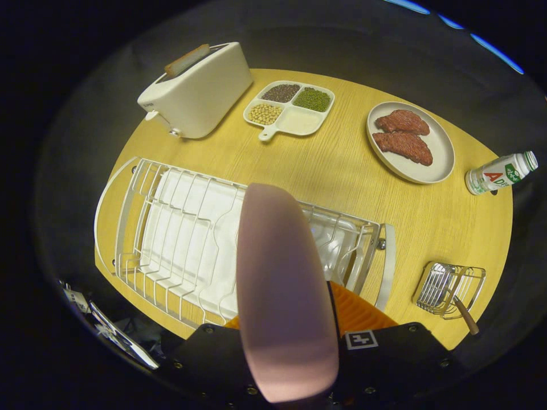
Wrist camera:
Q1. What's the depth of the point at (311,169) in this frame in mm? Just the number.
A1. 298

Q2. What's the depth of the point at (430,326) in this frame in mm? Just the number.
A2. 181

Q3. What's the depth of the point at (166,214) in this frame in mm? Just the number.
A3. 318

Q4. What's the depth of the point at (342,228) in this frame in mm? Just the number.
A4. 253

